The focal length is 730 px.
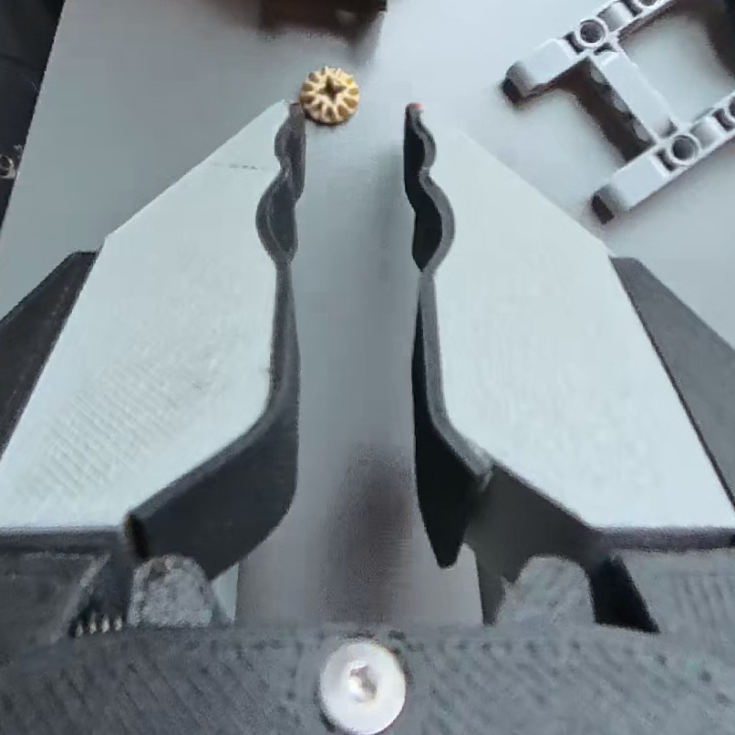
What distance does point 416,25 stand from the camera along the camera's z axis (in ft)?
0.51

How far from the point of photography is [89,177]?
0.479 feet

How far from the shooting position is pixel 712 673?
0.191 ft

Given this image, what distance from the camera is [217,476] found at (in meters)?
0.07

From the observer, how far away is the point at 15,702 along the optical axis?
0.183 ft

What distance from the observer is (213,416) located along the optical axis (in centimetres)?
7.6

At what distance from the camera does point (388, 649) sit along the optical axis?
2.31 inches

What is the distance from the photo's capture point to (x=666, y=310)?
0.09 meters

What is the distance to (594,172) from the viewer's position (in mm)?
158
